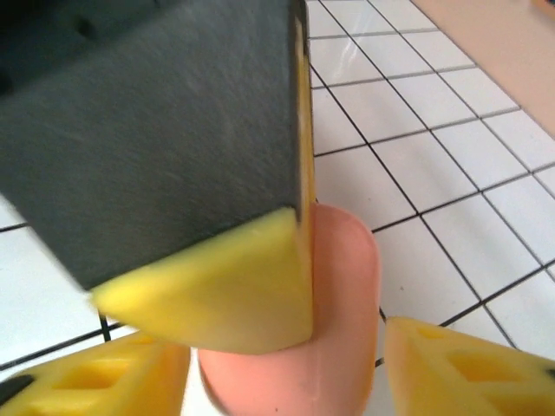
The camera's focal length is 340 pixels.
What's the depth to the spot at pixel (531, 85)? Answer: 495 mm
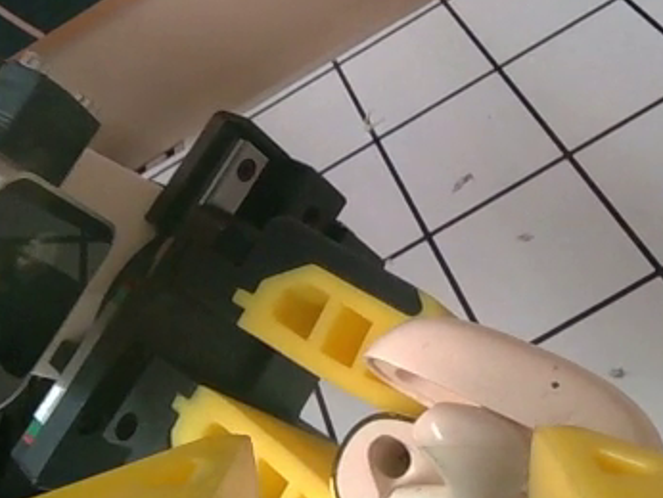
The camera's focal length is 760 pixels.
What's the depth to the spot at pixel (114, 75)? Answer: 650 mm
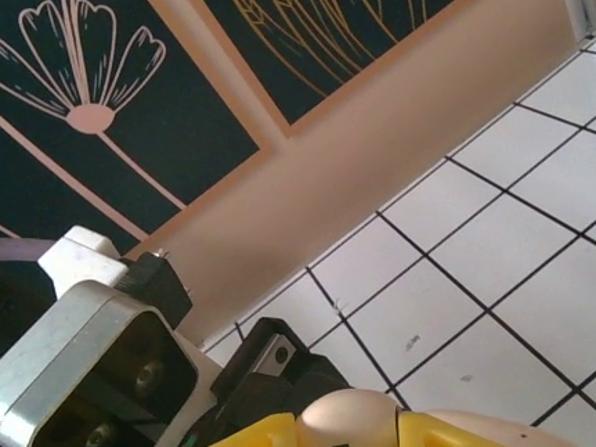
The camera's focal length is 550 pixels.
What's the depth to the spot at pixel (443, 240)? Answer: 522 mm
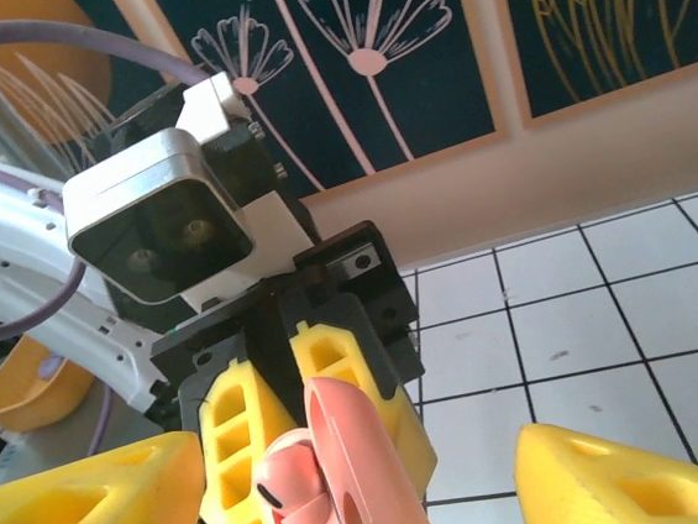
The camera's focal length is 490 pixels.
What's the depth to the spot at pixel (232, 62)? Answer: 573 mm
